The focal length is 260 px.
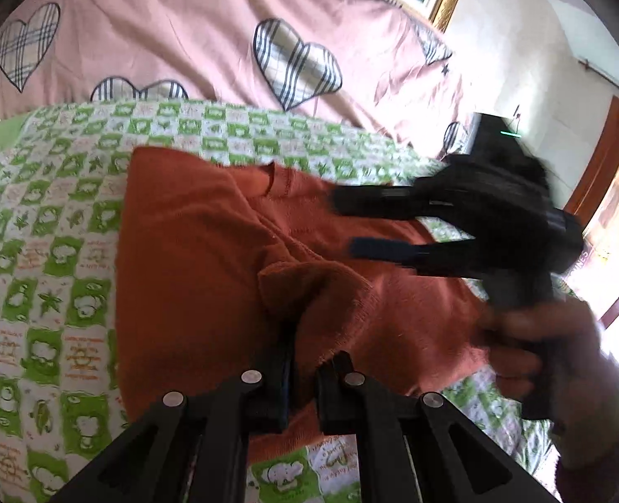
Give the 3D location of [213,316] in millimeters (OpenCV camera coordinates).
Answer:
(-50, 34, 124)

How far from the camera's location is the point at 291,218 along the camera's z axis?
0.901 ft

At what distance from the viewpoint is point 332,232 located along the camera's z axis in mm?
272

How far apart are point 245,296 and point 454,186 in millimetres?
119

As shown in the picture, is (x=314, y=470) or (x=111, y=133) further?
(x=111, y=133)

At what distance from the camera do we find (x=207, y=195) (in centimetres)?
19.0

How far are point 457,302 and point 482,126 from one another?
176mm

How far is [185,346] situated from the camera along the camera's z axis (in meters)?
0.112

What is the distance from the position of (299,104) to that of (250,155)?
22.0 cm

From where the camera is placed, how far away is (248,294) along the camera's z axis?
0.452ft

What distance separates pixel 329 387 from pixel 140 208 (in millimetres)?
173

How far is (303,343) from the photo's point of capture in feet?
0.329

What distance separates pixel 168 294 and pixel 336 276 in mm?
94

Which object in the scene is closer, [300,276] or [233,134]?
[300,276]

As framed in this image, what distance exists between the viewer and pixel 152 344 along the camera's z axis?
10.7 cm

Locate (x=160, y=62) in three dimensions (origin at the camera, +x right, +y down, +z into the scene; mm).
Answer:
(-254, -332, 298)

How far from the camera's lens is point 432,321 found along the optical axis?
8.07 inches

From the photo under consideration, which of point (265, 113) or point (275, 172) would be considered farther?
point (265, 113)

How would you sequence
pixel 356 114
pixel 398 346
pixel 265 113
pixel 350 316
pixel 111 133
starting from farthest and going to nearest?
pixel 356 114, pixel 265 113, pixel 111 133, pixel 398 346, pixel 350 316

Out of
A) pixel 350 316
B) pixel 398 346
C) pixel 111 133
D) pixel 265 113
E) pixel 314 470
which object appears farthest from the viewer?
pixel 265 113

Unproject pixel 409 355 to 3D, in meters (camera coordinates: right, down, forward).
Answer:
(0.077, 0.078, 0.173)

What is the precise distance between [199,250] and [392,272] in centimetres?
17.5

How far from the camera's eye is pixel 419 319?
0.204m
